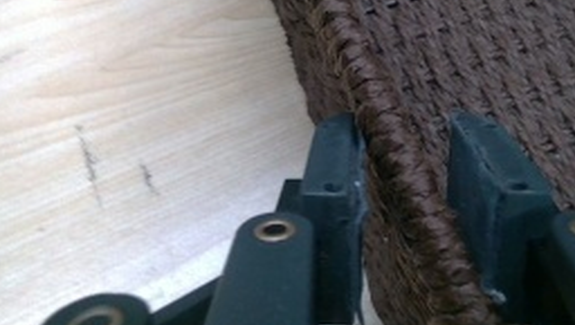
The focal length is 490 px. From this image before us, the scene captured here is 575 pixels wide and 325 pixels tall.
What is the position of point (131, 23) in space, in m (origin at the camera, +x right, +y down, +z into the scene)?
(-0.077, -0.071, 0.253)

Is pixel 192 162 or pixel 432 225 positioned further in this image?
pixel 192 162

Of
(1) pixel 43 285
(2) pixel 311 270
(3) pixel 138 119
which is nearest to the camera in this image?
(2) pixel 311 270

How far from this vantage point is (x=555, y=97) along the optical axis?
0.203 metres

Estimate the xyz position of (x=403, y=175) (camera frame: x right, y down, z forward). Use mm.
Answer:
(21, 2, 89)

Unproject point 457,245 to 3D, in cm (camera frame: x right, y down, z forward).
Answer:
(2.9, 1.4, 8.1)

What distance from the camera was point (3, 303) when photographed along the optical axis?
0.205 meters

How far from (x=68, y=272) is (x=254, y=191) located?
0.078 m

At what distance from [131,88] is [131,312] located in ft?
0.618

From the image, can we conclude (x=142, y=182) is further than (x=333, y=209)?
Yes

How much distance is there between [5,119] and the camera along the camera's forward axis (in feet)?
0.780

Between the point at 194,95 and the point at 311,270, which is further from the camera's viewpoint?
the point at 194,95

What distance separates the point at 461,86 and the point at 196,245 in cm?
13.2

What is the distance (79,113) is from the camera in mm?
235

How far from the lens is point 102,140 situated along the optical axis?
22.8 cm

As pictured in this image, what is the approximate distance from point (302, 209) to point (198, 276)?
0.434ft

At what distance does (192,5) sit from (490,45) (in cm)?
15.1

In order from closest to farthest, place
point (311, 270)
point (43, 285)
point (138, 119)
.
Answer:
point (311, 270), point (43, 285), point (138, 119)

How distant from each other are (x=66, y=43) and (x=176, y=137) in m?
0.080

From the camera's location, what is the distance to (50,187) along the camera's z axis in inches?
8.74

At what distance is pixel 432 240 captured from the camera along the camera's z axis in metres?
0.082

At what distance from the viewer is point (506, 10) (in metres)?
0.223

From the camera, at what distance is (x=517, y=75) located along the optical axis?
209 mm
